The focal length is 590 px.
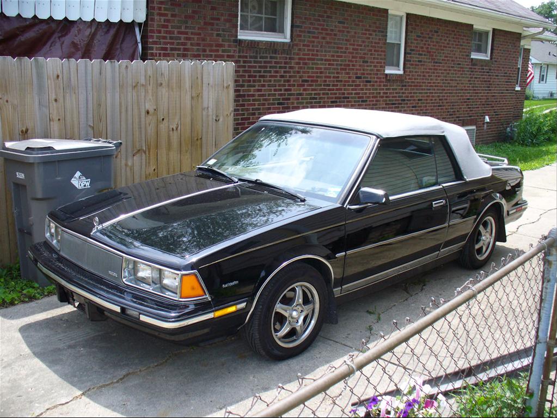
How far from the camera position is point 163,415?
3485mm

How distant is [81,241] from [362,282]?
216 cm

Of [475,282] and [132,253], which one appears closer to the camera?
[132,253]

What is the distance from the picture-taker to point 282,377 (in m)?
3.97

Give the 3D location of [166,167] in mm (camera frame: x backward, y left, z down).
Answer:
(-6751, 1273, -470)

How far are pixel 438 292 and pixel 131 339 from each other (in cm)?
290

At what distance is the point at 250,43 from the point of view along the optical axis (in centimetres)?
898

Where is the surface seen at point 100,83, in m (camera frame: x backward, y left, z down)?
(-6.10, 1.83, -1.28)

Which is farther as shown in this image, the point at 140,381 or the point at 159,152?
the point at 159,152

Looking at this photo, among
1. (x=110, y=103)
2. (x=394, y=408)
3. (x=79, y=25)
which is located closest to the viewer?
(x=394, y=408)

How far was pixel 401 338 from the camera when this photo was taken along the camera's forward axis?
251 cm

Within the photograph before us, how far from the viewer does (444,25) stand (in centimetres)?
1312

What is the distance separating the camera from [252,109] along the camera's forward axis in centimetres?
927

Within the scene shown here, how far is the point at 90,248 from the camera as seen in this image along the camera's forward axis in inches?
159

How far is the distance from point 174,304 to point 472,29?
12.6 m

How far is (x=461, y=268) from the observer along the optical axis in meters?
6.36

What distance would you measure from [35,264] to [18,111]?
1754mm

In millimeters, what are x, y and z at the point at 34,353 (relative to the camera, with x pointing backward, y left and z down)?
(-4216, 1733, 1023)

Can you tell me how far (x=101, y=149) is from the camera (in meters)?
5.46

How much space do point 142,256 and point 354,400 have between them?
161 cm

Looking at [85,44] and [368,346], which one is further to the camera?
[85,44]

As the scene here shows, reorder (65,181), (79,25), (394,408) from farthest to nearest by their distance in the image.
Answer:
(79,25) → (65,181) → (394,408)

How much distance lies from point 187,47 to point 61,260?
4669 millimetres
